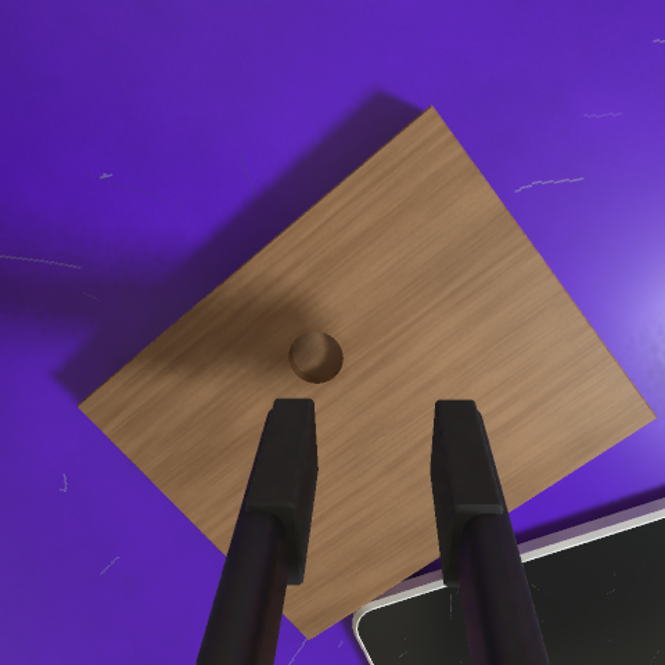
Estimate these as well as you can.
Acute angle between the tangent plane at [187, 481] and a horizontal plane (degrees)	0 deg
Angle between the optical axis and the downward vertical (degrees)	16 deg
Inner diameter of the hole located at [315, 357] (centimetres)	1.6 centimeters
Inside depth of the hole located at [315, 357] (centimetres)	0.5 centimeters
